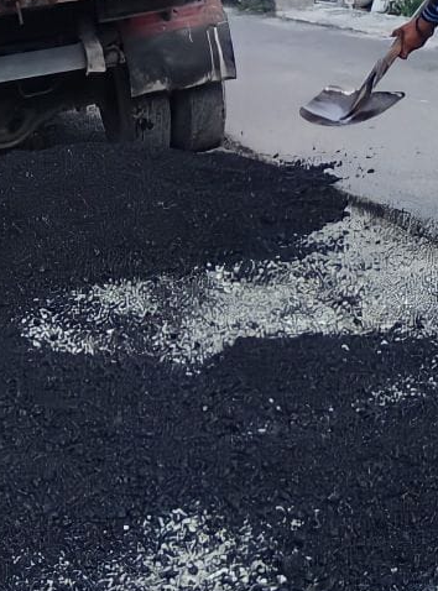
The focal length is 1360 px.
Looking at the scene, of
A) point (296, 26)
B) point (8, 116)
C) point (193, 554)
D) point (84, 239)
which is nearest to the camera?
point (193, 554)

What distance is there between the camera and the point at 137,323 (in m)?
4.91

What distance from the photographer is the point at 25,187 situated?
6.06m

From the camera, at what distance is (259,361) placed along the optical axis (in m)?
4.30

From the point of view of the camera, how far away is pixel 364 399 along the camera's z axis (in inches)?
155

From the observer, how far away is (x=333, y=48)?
1178cm

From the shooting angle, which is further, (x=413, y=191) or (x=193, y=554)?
(x=413, y=191)

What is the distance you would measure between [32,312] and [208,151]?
246 cm

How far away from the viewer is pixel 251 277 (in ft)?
17.3

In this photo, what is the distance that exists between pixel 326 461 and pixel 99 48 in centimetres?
346

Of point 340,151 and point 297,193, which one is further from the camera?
point 340,151

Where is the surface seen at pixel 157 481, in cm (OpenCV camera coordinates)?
(-16, 48, 360)

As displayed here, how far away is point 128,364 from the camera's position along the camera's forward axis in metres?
4.48

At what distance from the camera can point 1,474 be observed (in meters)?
3.76

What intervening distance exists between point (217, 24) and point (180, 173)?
3.29ft

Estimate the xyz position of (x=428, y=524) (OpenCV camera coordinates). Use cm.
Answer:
(48, 53, 318)

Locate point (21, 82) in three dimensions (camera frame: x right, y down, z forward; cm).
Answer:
(-100, -108, 683)

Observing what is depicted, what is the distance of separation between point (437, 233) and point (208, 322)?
1.18 metres

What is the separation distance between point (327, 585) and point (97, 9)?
13.3 feet

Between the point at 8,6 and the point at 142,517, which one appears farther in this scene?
the point at 8,6

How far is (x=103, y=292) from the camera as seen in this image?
5.26 metres

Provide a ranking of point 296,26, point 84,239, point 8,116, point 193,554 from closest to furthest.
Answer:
point 193,554
point 84,239
point 8,116
point 296,26

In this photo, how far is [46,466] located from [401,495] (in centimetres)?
102
